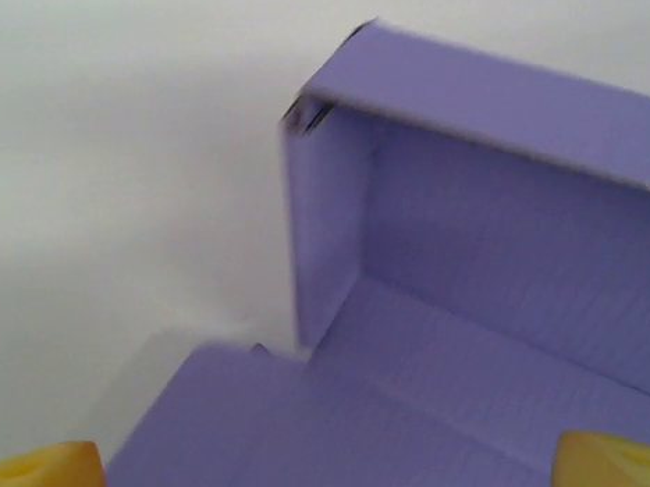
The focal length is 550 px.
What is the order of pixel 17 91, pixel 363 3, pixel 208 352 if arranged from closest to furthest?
pixel 208 352 < pixel 17 91 < pixel 363 3

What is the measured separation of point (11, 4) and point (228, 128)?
4.56 inches

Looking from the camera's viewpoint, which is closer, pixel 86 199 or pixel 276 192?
pixel 86 199

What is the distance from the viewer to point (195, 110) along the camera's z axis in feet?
0.854

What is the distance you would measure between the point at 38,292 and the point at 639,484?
0.648ft

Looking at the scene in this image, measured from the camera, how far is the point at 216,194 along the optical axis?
0.244m

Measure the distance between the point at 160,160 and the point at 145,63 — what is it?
5.6cm

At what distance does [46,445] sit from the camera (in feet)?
0.585

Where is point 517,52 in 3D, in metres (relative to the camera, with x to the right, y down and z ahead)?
(0.126, -0.125, 0.365)

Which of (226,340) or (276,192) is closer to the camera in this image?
(226,340)

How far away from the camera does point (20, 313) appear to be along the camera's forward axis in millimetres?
194

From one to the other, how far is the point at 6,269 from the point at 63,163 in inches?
2.03

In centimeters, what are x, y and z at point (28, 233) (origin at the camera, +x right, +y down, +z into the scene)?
(-11.6, -0.4, 20.8)

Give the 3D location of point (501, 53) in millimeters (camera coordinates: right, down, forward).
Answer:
(114, -122, 359)

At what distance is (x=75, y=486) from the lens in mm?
84

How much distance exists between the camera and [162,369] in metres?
0.203

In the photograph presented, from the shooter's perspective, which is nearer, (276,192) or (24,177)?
(24,177)

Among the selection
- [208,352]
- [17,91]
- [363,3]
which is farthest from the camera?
[363,3]

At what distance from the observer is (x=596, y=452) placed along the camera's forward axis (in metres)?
0.079

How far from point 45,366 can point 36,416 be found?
0.058 ft

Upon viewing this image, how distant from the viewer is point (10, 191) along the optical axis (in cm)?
21.4

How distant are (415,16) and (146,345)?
26.2 cm

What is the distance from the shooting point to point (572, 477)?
0.086m
